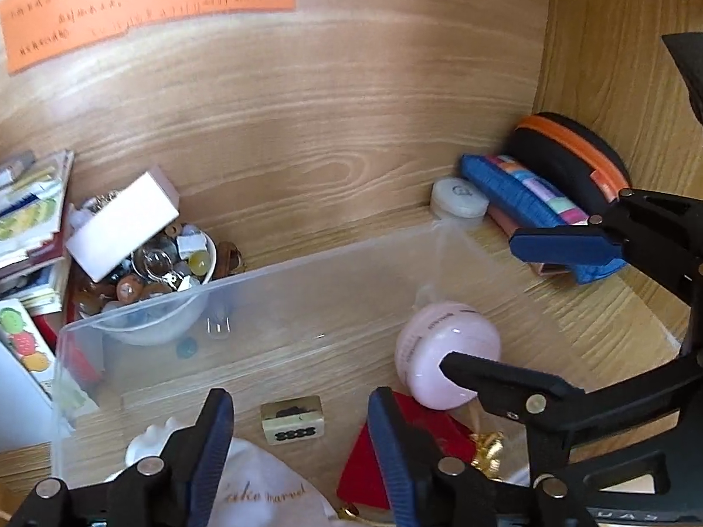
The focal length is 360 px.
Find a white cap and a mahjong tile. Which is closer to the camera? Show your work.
White cap: pixel (458, 200), depth ~ 34.3 cm
Mahjong tile: pixel (292, 421), depth ~ 18.8 cm
Comparison: 18.8 < 34.3
Closer to the camera: mahjong tile
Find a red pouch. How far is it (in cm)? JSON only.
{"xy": [362, 471], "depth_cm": 17.9}
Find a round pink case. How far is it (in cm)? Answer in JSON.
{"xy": [447, 330], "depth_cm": 17.9}
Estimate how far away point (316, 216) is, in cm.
33.8
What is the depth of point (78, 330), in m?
0.177
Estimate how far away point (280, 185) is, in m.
0.302
